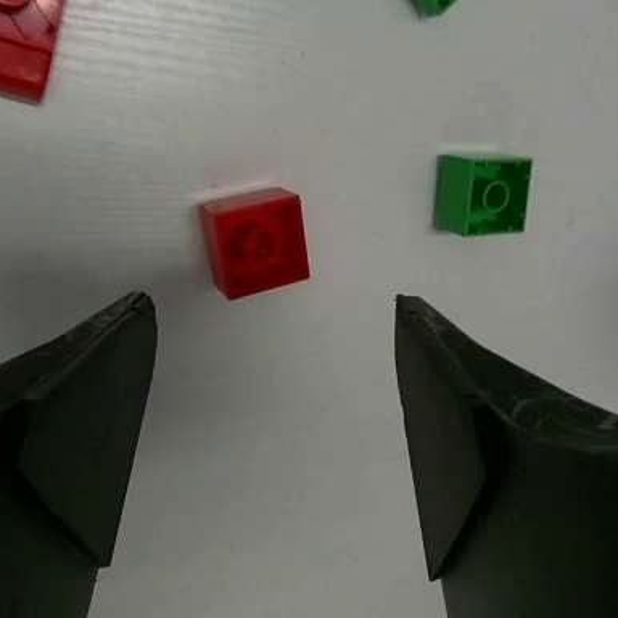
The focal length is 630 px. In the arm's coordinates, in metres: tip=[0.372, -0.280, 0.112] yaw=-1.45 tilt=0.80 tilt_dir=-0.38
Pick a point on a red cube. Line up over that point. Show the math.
Red cube: at (255, 238)
Where the gripper would land: (170, 238)
Gap right in the picture ≈ 0.024 m
Gap up in the picture ≈ 0.002 m
Picture right, in the arm's axes = (cos(yaw), sin(yaw)) = (cos(-1.45), sin(-1.45)) = (0.121, -0.993)
Picture up, in the arm's axes = (-sin(yaw), cos(yaw)) = (0.993, 0.121)
Move = gap right · picture right + gap up · picture up = 0.024 · (0.121, -0.993) + 0.002 · (0.993, 0.121) = (0.005, -0.024) m
Goal = tip + move = (0.372, -0.280) + (0.005, -0.024) = (0.377, -0.304) m
Distance to move = √(0.005² + (-0.024)²) = 0.025 m
Lined up already (within 0.02 m)? 0.025 ≥ 0.02, so no
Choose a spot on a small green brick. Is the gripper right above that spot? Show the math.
Small green brick: at (485, 190)
Where the gripper would land: (170, 238)
Gap right in the picture ≈ 0.122 m
Gap up in the picture ≈ 0.014 m
Picture right, in the arm's axes = (cos(yaw), sin(yaw)) = (cos(-1.45), sin(-1.45)) = (0.121, -0.993)
Picture up, in the arm's axes = (-sin(yaw), cos(yaw)) = (0.993, 0.121)
Move = gap right · picture right + gap up · picture up = 0.122 · (0.121, -0.993) + 0.014 · (0.993, 0.121) = (0.029, -0.119) m
Goal = tip + move = (0.372, -0.280) + (0.029, -0.119) = (0.401, -0.399) m
Distance to move = √(0.029² + (-0.119)²) = 0.122 m
Lined up (within 0.02 m)? 0.122 ≥ 0.02, so no
